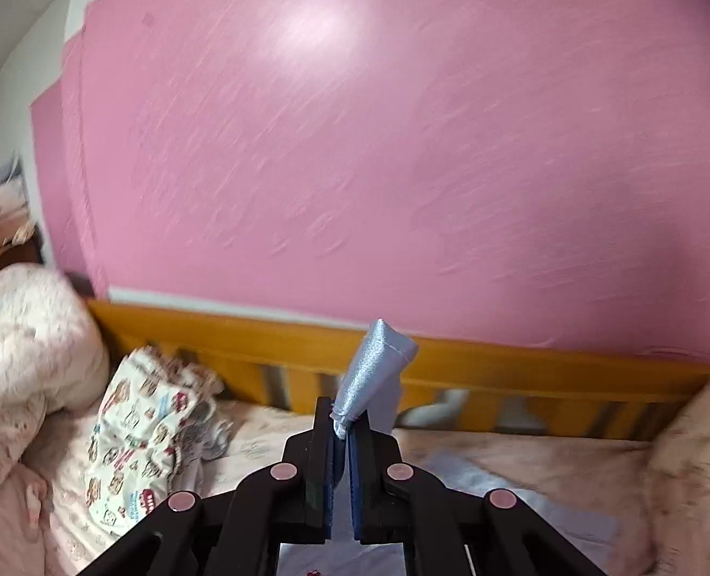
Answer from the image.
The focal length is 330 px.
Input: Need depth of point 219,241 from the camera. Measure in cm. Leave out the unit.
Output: 43.0
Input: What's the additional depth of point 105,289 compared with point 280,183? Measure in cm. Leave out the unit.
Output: 16.2
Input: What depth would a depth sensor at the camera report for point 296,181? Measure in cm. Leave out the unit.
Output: 37.1
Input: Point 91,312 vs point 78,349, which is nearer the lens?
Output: point 78,349
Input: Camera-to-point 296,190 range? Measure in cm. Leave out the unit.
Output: 37.6
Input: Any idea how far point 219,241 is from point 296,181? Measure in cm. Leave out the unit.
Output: 14.5
